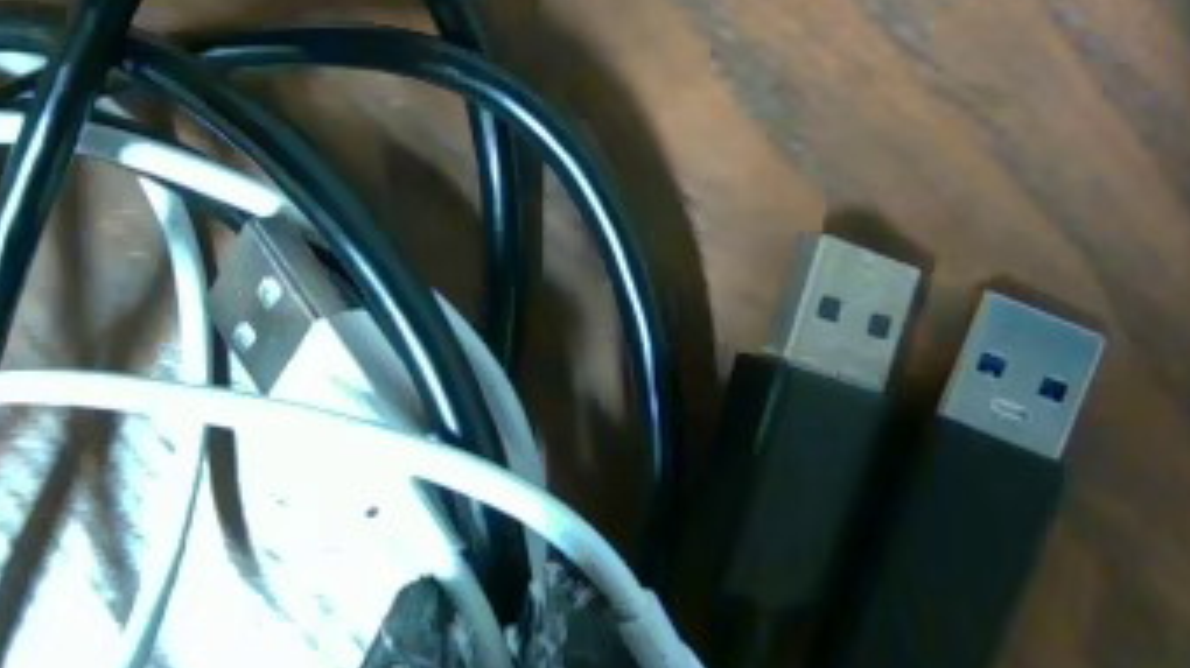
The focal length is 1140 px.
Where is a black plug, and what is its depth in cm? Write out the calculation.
Pixel: (918, 638)
Endpoints: (861, 583), (1001, 639)
Size in pixels = sqrt((1001 - 861)^2 + (639 - 583)^2) = 151 px
Actual size ≈ 1.3 cm
Distance = focal length * actual size / size in pixels = 1140 * 1.3 / 151 = 9.8 cm
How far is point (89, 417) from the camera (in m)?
0.124
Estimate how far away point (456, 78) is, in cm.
10.8
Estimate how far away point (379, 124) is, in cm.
11.9
